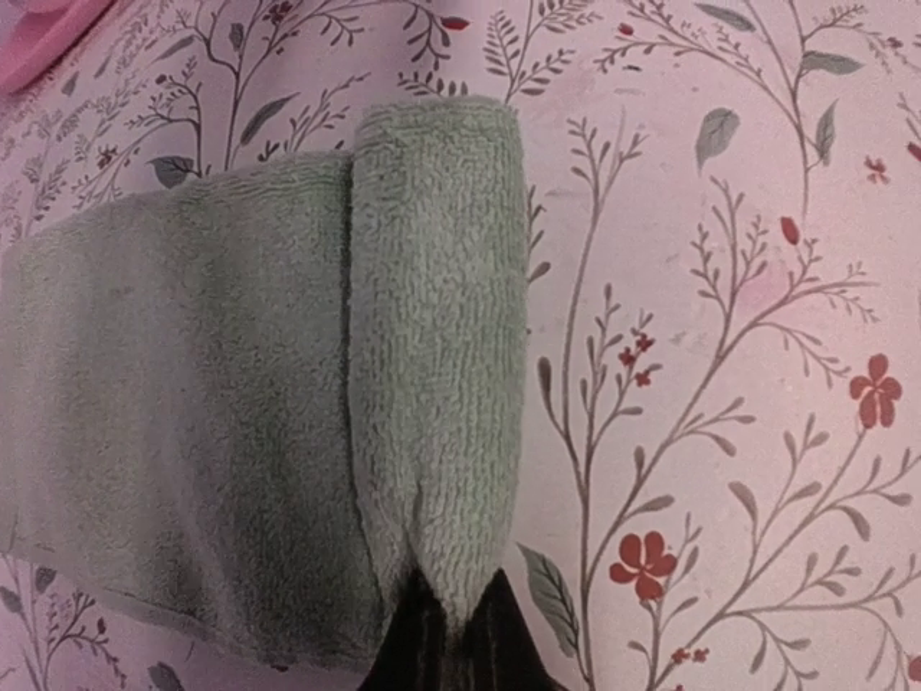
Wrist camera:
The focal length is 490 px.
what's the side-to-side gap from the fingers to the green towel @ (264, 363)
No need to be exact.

48 mm to the left

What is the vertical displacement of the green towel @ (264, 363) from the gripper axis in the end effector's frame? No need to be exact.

32 mm up

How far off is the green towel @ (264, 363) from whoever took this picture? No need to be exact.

roughly 115 mm

